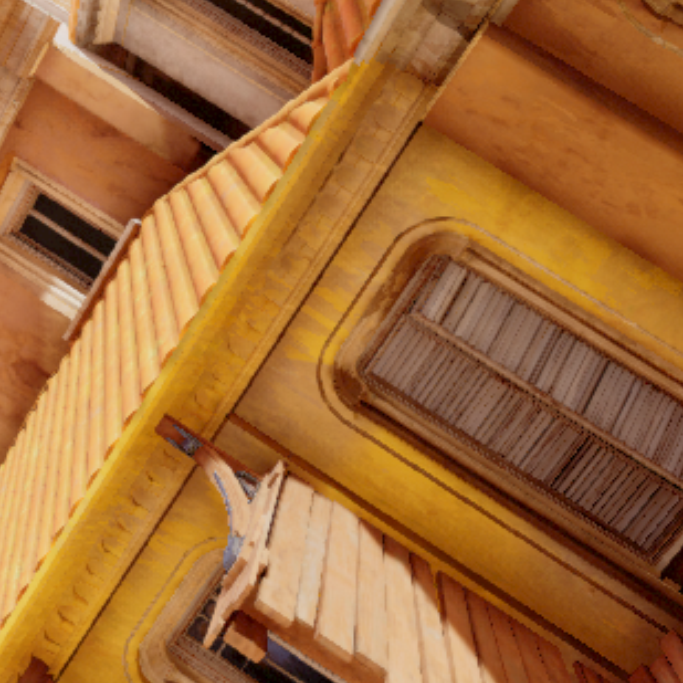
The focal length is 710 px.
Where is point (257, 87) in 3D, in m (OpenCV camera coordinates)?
(-1.11, -3.35, 8.87)

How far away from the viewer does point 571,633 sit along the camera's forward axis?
582cm

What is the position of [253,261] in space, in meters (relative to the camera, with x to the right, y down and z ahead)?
(-0.62, -0.56, 4.80)

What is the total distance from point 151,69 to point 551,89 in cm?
701

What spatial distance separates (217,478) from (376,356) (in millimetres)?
1521

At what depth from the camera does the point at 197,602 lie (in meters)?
6.19

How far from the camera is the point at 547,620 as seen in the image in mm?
5791

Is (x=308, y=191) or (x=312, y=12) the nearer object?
(x=308, y=191)

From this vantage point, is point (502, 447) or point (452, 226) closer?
point (452, 226)

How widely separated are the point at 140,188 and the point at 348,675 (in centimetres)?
506

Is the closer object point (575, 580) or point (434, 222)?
point (434, 222)

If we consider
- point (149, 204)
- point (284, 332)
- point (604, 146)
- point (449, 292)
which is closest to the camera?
point (604, 146)

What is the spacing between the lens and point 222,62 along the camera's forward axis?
28.7 ft

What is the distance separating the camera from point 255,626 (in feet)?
13.6

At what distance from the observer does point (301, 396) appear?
5.42 metres

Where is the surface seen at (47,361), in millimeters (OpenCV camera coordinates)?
(-3347, 208, 7766)

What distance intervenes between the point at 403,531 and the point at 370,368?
1.21m

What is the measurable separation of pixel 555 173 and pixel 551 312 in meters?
1.04

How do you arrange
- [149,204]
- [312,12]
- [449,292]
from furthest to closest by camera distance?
[312,12], [149,204], [449,292]

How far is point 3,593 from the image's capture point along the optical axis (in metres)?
5.66

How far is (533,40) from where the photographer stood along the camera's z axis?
4409 millimetres

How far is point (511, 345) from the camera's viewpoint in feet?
17.8

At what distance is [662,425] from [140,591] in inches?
166
